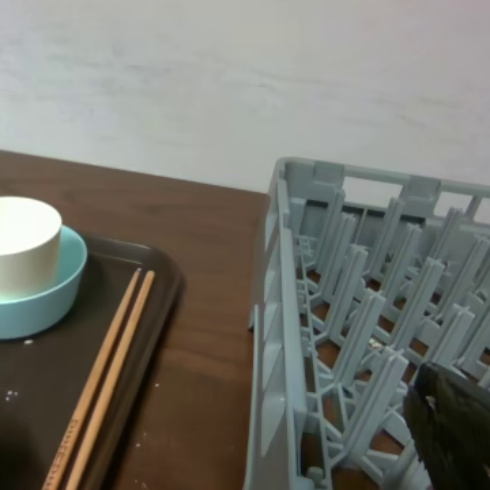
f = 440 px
Question: Would you need to subtract from the white cup's x-coordinate to reach the centre's x?
[A] yes [B] no
Answer: B

Question: From the wrist camera's view, which side of the white cup faces away from the gripper: right or left?
[A] right [B] left
Answer: B

